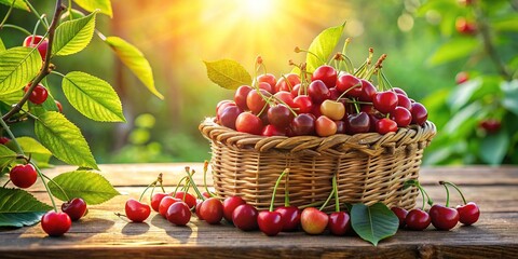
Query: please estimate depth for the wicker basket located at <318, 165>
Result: 37.2 inches
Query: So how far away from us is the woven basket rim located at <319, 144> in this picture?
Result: 36.4 inches
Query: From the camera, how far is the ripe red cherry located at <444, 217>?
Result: 37.7 inches
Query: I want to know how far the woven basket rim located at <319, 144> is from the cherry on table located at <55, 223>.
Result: 8.8 inches
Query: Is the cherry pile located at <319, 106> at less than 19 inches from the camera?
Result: nope
